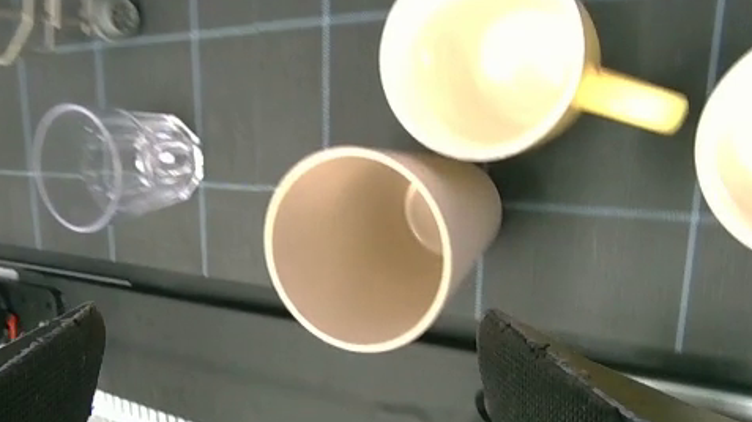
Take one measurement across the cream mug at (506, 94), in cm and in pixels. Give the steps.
Real span ~ 7.2 cm
Edge pixels: (448, 155), (585, 12)
Apparent span = sqrt((585 - 448)**2 + (155 - 12)**2) = 198 px
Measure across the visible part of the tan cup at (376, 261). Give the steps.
Real span ~ 8.5 cm
Edge pixels: (366, 352), (390, 151)
Apparent span = sqrt((390 - 366)**2 + (352 - 151)**2) = 202 px
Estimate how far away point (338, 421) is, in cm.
43.4
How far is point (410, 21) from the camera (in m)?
0.26
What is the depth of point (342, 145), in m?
0.40
